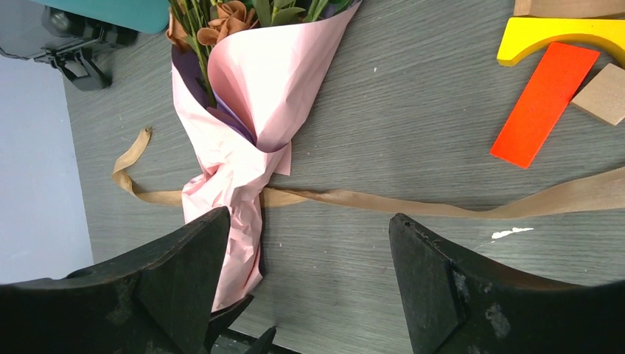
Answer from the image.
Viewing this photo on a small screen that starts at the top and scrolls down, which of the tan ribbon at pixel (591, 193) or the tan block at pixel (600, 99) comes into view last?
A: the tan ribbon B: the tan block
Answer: A
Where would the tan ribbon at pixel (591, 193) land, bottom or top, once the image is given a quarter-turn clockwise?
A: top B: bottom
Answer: B
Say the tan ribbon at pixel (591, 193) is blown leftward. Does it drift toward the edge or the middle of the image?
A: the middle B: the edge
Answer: A
